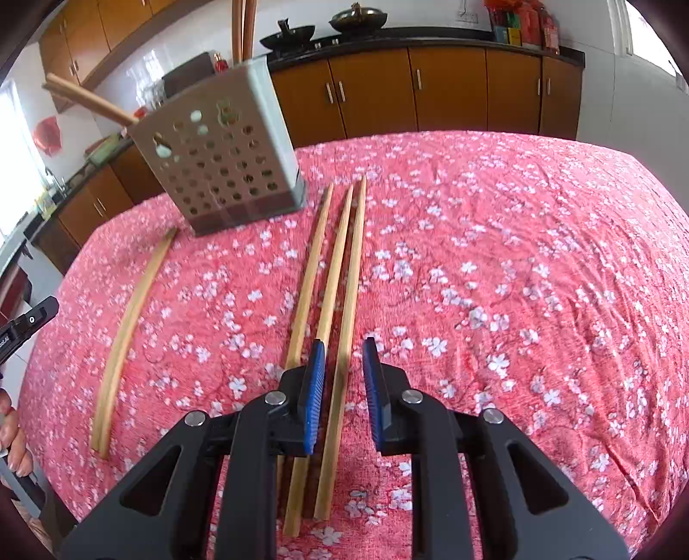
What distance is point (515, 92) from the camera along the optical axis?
3.062 feet

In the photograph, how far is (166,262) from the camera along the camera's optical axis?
23.8cm

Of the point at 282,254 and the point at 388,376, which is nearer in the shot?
the point at 388,376

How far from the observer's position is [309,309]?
0.537 ft

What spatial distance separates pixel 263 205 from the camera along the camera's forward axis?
231 mm

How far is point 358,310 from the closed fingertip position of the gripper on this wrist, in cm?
3.3

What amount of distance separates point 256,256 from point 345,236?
0.244 ft

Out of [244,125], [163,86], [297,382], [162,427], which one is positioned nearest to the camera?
[297,382]

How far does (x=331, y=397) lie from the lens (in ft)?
0.41

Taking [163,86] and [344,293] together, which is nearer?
[344,293]

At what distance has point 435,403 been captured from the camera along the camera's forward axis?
0.07 metres

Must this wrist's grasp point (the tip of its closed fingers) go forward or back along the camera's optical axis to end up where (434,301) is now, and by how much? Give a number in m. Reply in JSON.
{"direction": "forward", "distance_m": 0.020}

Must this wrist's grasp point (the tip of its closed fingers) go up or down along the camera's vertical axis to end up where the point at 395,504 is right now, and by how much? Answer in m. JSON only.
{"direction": "down", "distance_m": 0.063}

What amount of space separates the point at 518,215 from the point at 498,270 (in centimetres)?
7.2

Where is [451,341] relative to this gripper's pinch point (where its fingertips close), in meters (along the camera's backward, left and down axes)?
(-0.002, -0.056, -0.004)

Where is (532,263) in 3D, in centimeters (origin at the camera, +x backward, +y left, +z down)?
(-14.9, -12.9, -1.1)

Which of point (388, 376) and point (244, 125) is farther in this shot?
point (244, 125)

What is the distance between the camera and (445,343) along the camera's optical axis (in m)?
0.13

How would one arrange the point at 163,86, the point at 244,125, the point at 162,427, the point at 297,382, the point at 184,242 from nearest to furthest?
the point at 297,382
the point at 162,427
the point at 244,125
the point at 184,242
the point at 163,86

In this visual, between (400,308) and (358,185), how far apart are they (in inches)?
5.66

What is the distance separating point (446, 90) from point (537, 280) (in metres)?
1.33

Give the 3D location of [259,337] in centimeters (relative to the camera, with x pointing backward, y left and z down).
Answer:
(-15.7, 5.3, 3.5)

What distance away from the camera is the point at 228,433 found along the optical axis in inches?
2.55

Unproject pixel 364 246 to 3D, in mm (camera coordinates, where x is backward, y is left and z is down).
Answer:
(-190, -15, -24)

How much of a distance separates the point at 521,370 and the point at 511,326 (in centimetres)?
2.7

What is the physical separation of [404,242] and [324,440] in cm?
13.8

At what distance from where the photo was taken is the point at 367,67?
0.94m
